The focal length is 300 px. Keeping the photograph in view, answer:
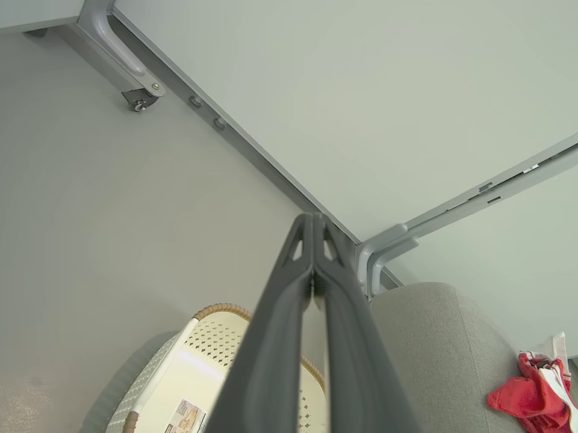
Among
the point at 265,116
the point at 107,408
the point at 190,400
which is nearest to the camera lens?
the point at 107,408

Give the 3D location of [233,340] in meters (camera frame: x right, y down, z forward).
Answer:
(-0.095, 0.212, 0.496)

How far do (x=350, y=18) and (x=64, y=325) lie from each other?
0.790 metres

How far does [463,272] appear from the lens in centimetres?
99.8

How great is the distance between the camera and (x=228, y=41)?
0.727 m

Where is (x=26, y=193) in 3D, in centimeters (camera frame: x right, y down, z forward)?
(-42.8, -3.7, 48.2)

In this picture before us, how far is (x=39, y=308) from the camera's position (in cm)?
42.0

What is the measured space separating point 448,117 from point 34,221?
0.882m

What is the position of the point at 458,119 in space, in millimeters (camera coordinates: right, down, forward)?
(426, -244, 718)

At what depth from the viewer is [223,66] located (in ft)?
2.503

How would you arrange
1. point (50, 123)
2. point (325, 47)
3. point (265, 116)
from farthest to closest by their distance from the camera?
point (265, 116) → point (325, 47) → point (50, 123)

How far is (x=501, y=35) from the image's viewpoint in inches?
23.42

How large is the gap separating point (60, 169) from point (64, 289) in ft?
0.736

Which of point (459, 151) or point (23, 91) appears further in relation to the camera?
point (459, 151)

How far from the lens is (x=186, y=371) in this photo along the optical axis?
0.504m

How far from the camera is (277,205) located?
0.951 m

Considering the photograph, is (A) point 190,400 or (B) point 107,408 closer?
(B) point 107,408

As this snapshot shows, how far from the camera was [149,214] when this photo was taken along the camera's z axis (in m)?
0.622

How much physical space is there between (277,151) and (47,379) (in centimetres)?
70.6

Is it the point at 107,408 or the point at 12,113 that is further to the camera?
the point at 12,113

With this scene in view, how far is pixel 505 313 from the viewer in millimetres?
1070

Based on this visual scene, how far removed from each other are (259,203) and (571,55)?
2.700ft

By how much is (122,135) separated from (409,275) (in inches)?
39.22
